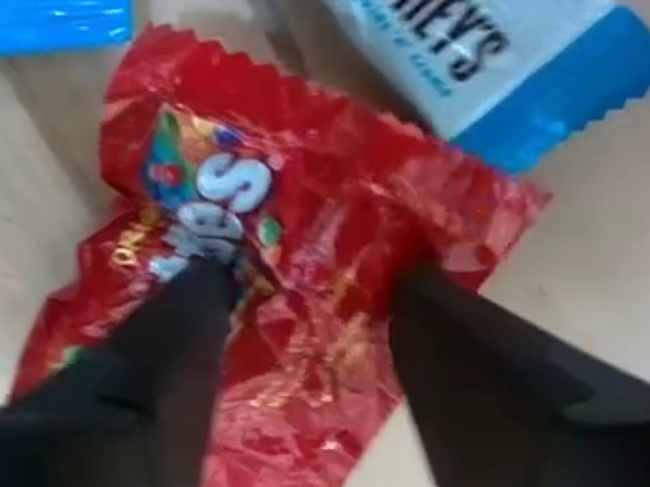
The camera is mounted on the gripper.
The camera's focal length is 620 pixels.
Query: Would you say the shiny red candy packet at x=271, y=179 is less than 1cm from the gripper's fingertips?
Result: no
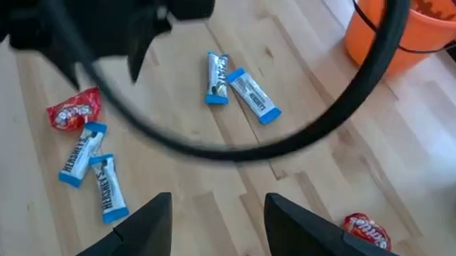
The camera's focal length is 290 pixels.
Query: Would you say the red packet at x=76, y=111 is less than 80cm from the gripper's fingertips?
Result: yes
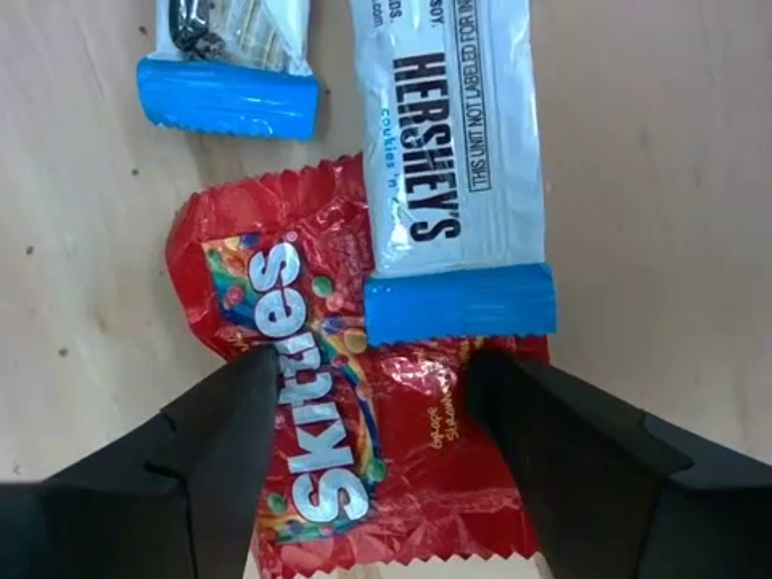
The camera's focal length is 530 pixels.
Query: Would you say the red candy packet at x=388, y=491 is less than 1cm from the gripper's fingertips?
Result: no
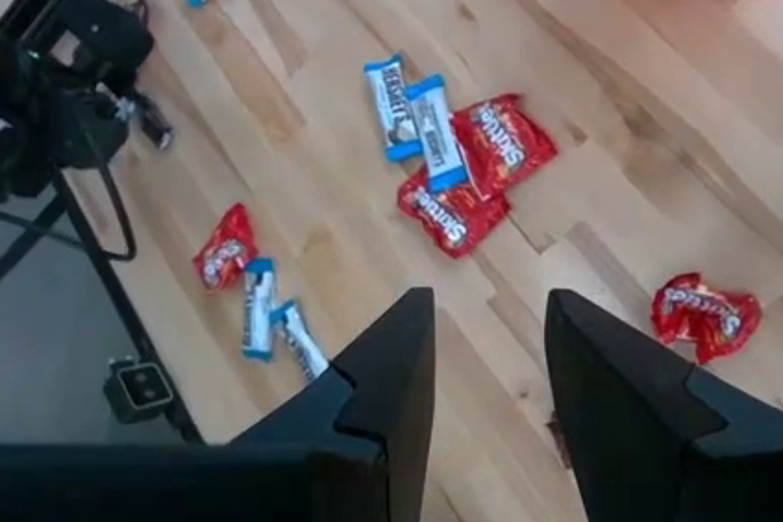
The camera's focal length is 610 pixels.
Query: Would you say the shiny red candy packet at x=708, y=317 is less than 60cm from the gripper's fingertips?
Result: yes
